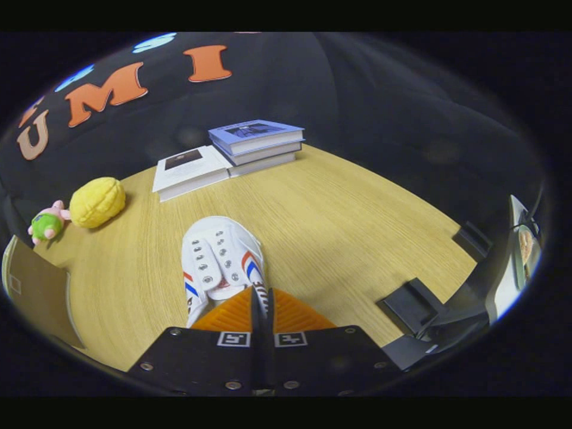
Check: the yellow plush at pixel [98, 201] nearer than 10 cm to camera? Nope
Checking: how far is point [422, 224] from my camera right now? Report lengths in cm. Roughly 25.6 cm
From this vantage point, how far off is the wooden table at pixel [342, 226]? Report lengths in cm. Roughly 26.6 cm
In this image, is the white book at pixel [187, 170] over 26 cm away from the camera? Yep
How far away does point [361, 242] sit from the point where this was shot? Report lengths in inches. Roughly 9.4 in
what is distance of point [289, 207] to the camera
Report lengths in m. Roughly 0.308 m
